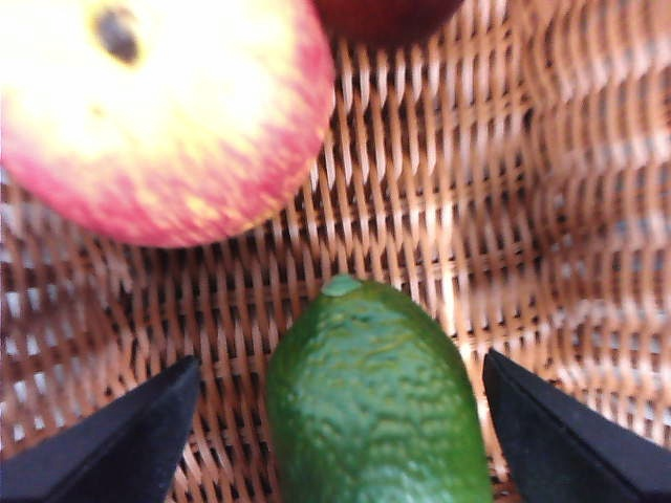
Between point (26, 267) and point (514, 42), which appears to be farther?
point (514, 42)

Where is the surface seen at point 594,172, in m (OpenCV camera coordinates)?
(0.066, -0.021, 0.127)

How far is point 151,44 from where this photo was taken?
0.077 m

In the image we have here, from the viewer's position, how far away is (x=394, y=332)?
105 mm

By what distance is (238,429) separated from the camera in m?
0.153

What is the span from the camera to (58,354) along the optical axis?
4.95 inches

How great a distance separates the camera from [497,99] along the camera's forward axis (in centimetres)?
14.5

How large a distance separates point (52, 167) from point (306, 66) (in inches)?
1.90

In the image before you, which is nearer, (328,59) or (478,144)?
(328,59)

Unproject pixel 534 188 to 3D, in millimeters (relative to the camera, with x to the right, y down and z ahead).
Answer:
(58, -20, 146)

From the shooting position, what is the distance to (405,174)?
0.483 feet

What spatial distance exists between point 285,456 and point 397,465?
0.088 ft

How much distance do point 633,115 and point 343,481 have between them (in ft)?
0.349

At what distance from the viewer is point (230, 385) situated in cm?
15.1

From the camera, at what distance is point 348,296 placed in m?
0.112

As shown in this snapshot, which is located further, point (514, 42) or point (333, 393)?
point (514, 42)

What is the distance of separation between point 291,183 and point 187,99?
2.8cm
